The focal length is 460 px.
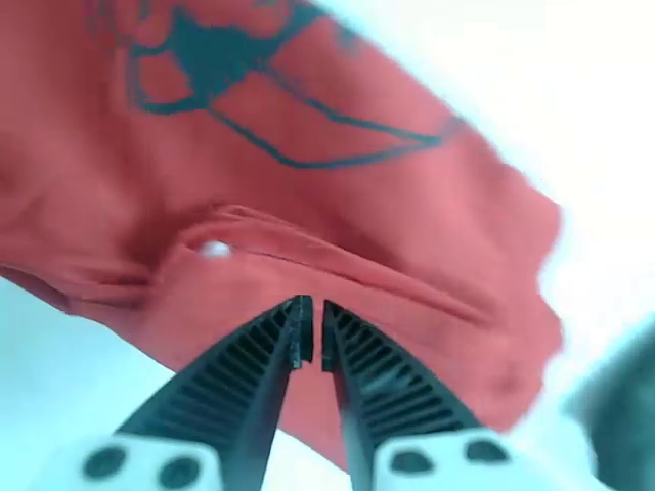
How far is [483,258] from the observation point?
0.163 meters

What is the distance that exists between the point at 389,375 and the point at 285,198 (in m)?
0.085

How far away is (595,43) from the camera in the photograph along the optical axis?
158mm

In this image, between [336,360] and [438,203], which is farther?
[438,203]

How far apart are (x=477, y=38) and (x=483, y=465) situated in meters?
0.136

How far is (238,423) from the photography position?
85mm

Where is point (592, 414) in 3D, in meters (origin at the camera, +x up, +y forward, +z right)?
(-0.068, 0.186, 0.102)

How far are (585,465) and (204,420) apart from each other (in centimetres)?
18.0

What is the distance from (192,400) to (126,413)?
0.112 meters

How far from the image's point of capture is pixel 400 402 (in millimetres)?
90

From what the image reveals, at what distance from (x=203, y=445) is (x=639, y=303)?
17.4 centimetres

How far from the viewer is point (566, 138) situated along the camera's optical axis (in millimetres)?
165

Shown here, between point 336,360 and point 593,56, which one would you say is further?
point 593,56

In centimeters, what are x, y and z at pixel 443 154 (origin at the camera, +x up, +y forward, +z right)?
(3.1, 15.7, 3.6)

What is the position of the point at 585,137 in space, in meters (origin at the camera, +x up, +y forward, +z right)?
(0.039, 0.166, 0.089)

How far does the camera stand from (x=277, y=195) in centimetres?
16.4

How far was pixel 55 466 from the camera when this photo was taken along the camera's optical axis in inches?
2.76

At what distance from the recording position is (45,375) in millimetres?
175

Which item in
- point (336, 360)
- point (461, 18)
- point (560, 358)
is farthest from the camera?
point (560, 358)

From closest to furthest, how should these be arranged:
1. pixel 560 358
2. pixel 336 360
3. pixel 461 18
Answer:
pixel 336 360
pixel 461 18
pixel 560 358

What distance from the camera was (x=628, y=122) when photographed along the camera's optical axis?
0.165 metres

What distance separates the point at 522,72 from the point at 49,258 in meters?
0.178

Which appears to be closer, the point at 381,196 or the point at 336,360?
the point at 336,360
